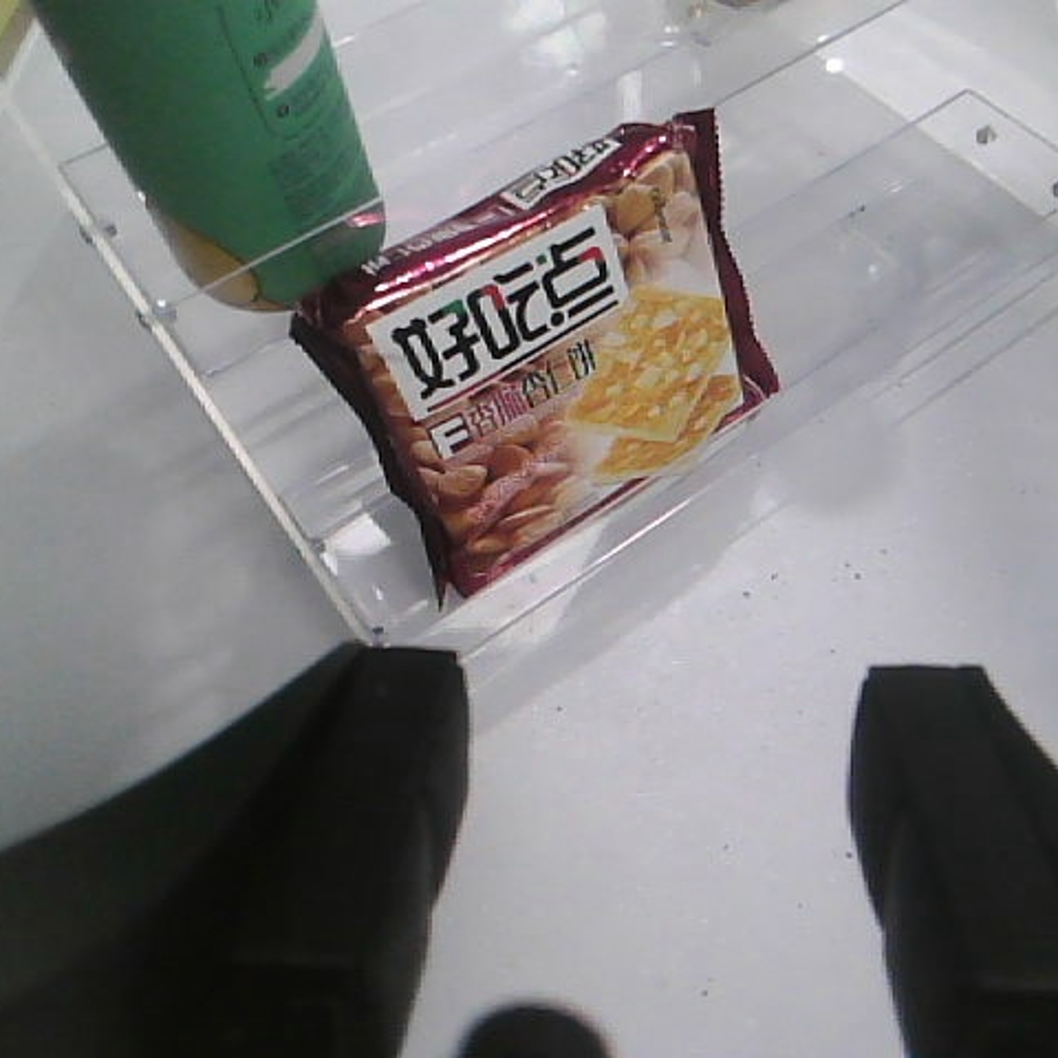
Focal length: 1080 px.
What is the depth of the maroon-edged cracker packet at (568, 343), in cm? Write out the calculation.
Physical size: about 13.5 cm
Edge pixels: (378, 450), (730, 253)
Apparent size = sqrt((730 - 378)^2 + (450 - 253)^2) = 403 px
Distance from the camera = focal length * physical size / apparent size = 1080 * 13.5 / 403 = 36.2 cm
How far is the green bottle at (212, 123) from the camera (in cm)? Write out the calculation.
Physical size: about 6.4 cm
Edge pixels: (127, 172), (332, 55)
Apparent size = sqrt((332 - 127)^2 + (172 - 55)^2) = 236 px
Distance from the camera = focal length * physical size / apparent size = 1080 * 6.4 / 236 = 29.3 cm
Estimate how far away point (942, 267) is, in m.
0.47
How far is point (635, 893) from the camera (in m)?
0.34
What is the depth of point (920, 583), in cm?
39.0
